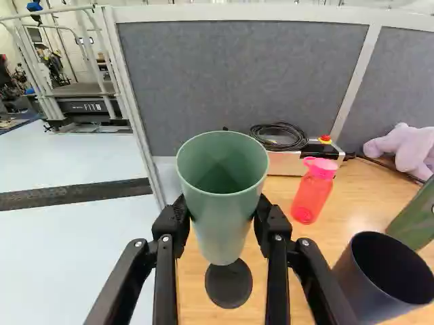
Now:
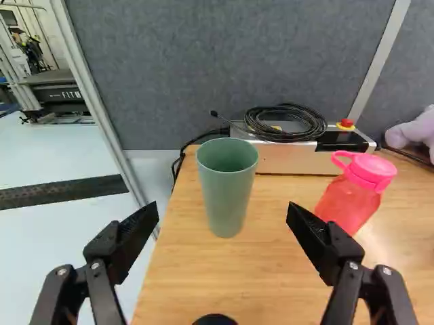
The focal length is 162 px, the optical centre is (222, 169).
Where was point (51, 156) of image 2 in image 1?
[74, 161]
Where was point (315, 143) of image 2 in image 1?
[299, 152]
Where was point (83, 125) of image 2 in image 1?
[103, 134]
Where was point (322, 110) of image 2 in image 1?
[308, 127]
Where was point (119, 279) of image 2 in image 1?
on the gripper
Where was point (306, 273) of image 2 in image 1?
hidden
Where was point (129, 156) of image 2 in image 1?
[155, 162]
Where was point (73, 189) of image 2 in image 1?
[95, 191]
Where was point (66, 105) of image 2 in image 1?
[85, 116]
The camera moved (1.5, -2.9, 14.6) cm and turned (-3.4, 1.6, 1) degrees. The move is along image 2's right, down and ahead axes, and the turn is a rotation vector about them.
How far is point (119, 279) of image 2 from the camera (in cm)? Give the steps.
Match in image 1: it moves with the camera, so can't triangulate
Depth by eye ≈ 11.5 cm
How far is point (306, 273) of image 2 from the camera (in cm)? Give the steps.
Match in image 1: hidden, so can't triangulate
Depth by eye ≈ 25.4 cm
